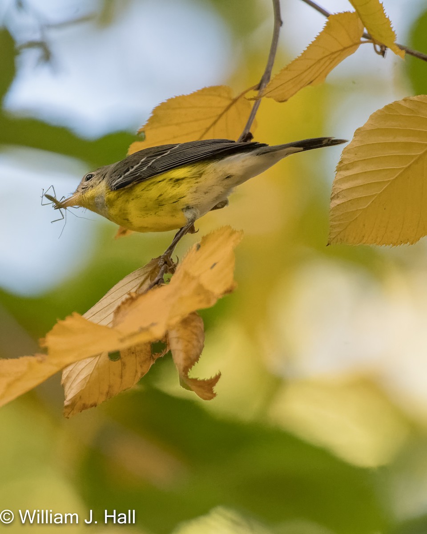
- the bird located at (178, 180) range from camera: 13in
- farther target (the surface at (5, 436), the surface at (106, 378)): the surface at (5, 436)
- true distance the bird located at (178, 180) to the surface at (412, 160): 5in
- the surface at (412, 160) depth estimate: 9in
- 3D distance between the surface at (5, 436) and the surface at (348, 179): 10in
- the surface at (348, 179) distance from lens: 9in
